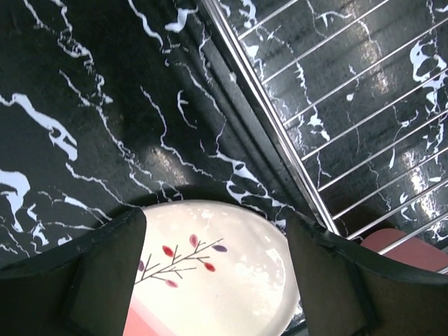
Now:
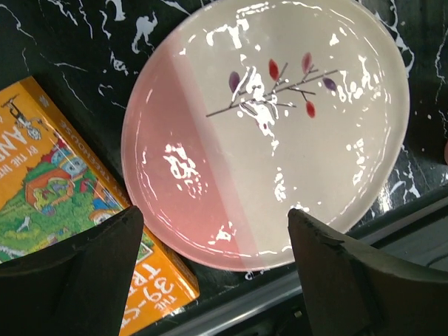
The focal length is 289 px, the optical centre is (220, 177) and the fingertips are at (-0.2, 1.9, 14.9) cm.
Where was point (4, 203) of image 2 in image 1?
out of view
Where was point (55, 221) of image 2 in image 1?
out of view
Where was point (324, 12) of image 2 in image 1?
[196, 210]
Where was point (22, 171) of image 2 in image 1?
out of view
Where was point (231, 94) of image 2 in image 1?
[140, 273]
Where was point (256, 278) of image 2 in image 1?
out of view
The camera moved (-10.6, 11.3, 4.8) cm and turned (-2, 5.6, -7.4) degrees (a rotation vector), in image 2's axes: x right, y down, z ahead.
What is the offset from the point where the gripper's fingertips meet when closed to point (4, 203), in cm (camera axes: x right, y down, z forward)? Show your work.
Match in image 1: out of view, so can't triangulate
Estimated depth ≈ 16.8 cm
Right of the camera ≈ -12.8 cm
Down from the camera ≈ 1.5 cm
Offset = (right, down, depth) − fingertips = (-12.8, 1.5, 16.8) − (-0.2, 1.9, 14.9) = (-12.6, -0.4, 1.9) cm
Would the fingertips close on that exact spot? no
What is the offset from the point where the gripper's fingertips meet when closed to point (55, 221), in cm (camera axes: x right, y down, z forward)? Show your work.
Match in image 1: out of view, so can't triangulate
Estimated depth ≈ 18.1 cm
Right of the camera = (x − centre x) × depth / focal length = (55 − 220) × 18.1 / 289 = -10.3 cm
Down from the camera = (y − centre y) × depth / focal length = (221 − 177) × 18.1 / 289 = 2.8 cm
Offset = (right, down, depth) − fingertips = (-10.3, 2.8, 18.1) − (-0.2, 1.9, 14.9) = (-10.1, 0.9, 3.2) cm
Would the fingertips close on that exact spot? no
